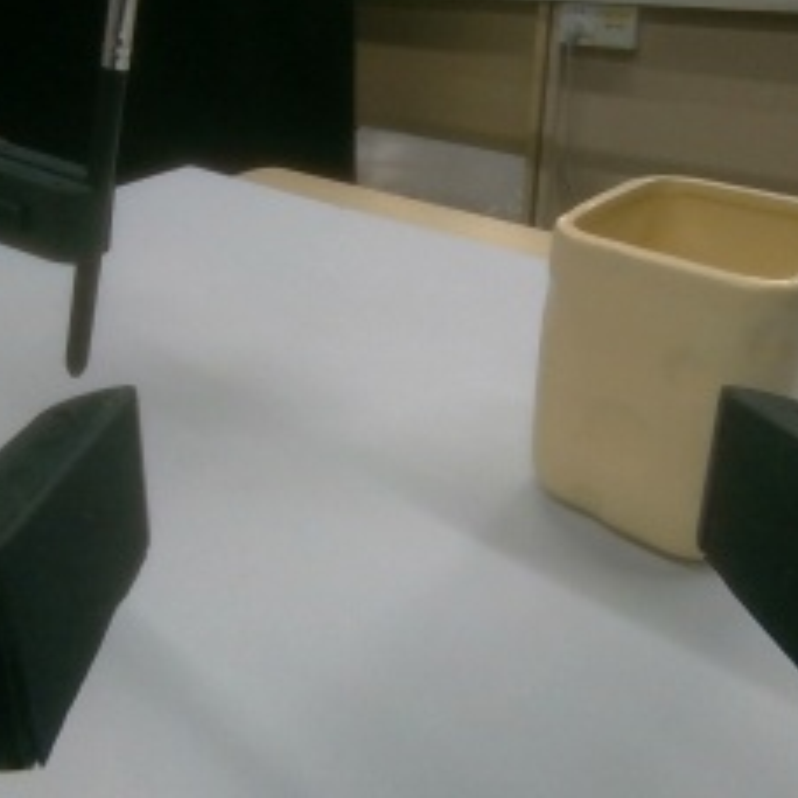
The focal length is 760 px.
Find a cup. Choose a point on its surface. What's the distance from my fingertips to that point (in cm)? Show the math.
Where the fingertips would meet: pixel (412, 437), depth: about 11.2 cm
Cup: pixel (687, 355), depth: about 23.0 cm
Ahead = object depth - fingertip depth = 23.0 - 11.2 = 11.8 cm
Right of the fingertips: about 9.3 cm
Down from the fingertips: about -1.6 cm
Straight-line distance = sqrt(ahead^2 + right^2 + down^2) = sqrt(11.8^2 + 9.3^2 + (-1.6)^2) = 15.1 cm
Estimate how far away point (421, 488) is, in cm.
31.3
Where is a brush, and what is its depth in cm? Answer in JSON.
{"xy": [99, 169], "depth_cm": 21.6}
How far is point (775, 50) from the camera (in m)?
1.369
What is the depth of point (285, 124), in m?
1.524
